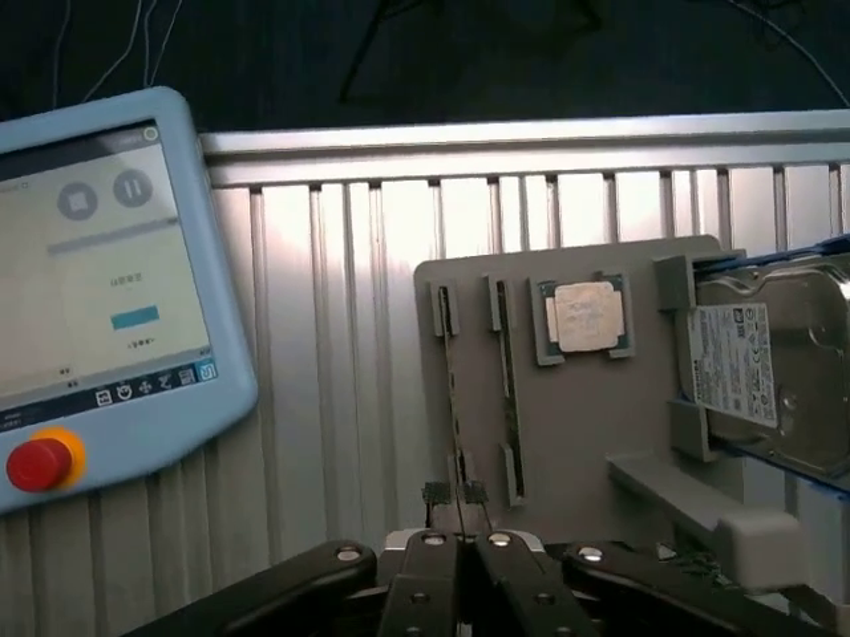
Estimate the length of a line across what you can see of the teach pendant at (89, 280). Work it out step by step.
Real size ≈ 22.9 cm
Edge pixels: (49, 111), (136, 478)
Size in pixels = √((136 − 49)² + (478 − 111)²) = 377 px
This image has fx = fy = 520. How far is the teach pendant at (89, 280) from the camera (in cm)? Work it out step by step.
Depth = focal length × real size ÷ size in pixels = 520 × 22.9 ÷ 377 = 31.6 cm
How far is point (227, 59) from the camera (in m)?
1.198
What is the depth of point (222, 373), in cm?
31.3
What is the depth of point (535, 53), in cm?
119.7
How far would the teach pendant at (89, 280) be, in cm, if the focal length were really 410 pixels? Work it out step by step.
Depth = focal length × real size ÷ size in pixels = 410 × 22.9 ÷ 377 = 24.9 cm
